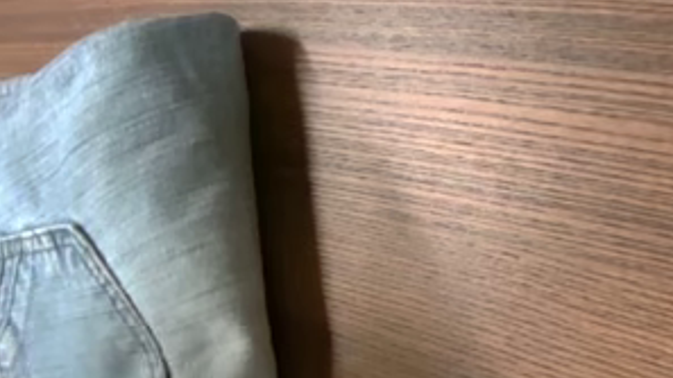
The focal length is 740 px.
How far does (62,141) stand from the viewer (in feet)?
0.922

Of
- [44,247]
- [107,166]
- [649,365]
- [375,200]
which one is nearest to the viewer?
[649,365]

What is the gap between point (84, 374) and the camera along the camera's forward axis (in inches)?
10.75

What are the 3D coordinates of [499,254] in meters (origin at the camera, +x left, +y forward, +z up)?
(-0.049, 0.213, -0.019)

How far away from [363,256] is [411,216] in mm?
23

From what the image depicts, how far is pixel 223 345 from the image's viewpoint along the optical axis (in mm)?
245

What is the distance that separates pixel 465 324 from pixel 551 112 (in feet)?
0.224

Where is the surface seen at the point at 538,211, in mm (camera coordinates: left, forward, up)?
(-58, 206, -6)

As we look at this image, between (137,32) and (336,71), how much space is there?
0.224 ft

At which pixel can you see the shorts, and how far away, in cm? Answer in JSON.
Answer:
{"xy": [137, 243], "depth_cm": 25.9}

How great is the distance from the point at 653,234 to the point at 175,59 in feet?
0.546

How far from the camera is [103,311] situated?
26.8cm

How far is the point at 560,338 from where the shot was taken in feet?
0.654

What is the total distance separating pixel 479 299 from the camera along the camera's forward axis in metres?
0.216

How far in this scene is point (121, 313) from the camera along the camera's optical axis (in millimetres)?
263

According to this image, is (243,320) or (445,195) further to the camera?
(243,320)

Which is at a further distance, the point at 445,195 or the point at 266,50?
the point at 266,50

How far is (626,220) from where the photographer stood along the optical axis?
18.9cm
